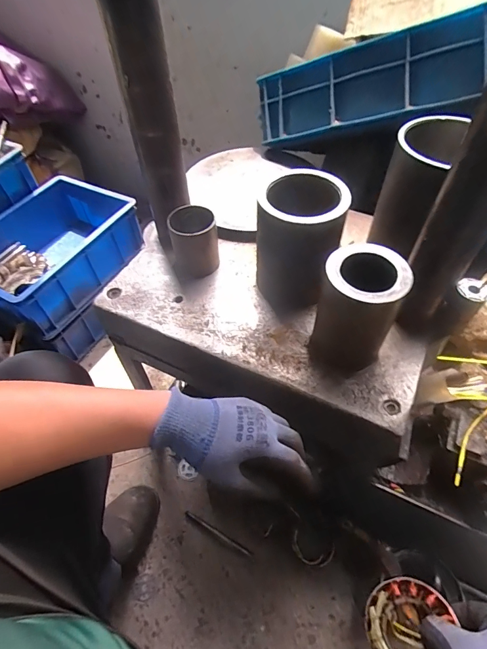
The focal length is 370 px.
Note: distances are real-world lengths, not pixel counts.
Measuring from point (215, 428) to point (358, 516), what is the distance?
1.587 ft

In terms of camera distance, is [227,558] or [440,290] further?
[227,558]

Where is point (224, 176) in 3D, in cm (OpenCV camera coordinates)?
(-3.7, -29.4, 73.5)

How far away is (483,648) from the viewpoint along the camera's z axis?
306mm

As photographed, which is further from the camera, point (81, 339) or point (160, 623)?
point (81, 339)

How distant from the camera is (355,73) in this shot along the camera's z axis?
0.611m

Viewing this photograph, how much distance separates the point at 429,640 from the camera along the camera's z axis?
33.3cm

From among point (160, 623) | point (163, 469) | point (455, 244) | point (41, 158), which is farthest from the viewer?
point (41, 158)

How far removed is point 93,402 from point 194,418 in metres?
0.104

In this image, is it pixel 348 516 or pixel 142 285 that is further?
pixel 348 516

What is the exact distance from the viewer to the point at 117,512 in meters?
0.742

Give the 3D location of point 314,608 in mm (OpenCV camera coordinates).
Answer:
(128, 517, 673)

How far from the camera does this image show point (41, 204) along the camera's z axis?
105.1cm

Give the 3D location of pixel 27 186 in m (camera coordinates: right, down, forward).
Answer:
(-0.608, -0.390, 1.046)

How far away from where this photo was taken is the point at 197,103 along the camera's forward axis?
3.347 ft

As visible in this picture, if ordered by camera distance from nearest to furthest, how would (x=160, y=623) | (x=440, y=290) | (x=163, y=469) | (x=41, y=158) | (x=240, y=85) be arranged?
1. (x=440, y=290)
2. (x=160, y=623)
3. (x=163, y=469)
4. (x=240, y=85)
5. (x=41, y=158)

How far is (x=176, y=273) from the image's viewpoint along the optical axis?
1.926 feet

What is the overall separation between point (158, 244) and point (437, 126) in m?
0.446

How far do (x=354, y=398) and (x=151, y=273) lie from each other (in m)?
0.357

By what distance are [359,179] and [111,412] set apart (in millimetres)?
613

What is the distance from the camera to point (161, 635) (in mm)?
657

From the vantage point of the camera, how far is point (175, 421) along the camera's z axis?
0.376m

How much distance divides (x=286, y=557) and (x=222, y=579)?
0.418 feet
